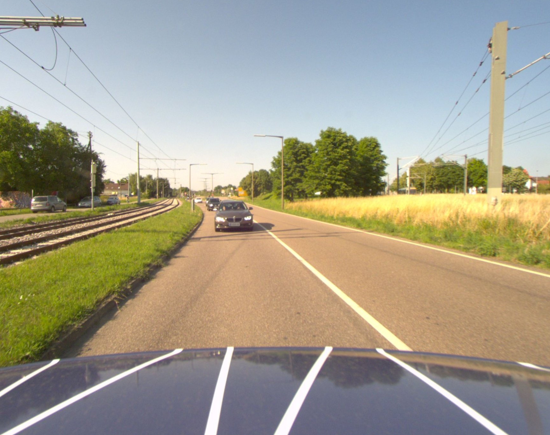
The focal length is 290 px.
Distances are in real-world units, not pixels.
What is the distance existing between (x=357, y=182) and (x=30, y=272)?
44094 millimetres

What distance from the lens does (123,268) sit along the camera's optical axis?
569 centimetres

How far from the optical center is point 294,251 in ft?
28.1

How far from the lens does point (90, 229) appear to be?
43.2 feet

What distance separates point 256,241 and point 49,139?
131 ft

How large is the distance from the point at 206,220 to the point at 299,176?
2786 centimetres

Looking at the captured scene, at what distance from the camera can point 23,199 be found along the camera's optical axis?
118 ft

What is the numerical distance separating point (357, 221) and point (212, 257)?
30.7 ft

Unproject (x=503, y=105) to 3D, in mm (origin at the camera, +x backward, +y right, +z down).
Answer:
(-11229, 7736, -3905)

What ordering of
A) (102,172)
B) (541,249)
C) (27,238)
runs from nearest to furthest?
1. (541,249)
2. (27,238)
3. (102,172)

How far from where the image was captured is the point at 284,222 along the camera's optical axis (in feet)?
60.2

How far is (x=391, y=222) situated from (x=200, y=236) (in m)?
8.09

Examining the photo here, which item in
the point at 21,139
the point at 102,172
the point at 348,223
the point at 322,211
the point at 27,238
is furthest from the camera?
the point at 102,172

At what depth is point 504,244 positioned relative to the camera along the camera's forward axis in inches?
330

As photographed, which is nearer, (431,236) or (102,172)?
(431,236)

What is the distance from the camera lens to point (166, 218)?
56.1ft

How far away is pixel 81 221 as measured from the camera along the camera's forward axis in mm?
18282

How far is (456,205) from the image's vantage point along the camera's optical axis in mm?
13440

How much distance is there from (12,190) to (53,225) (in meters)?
32.6

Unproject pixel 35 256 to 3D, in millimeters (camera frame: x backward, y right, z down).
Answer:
(-6970, -6430, 1057)

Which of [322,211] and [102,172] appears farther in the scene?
[102,172]

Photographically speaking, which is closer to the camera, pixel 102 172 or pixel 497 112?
pixel 497 112

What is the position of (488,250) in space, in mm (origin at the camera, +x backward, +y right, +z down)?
(-7488, 4717, 727)
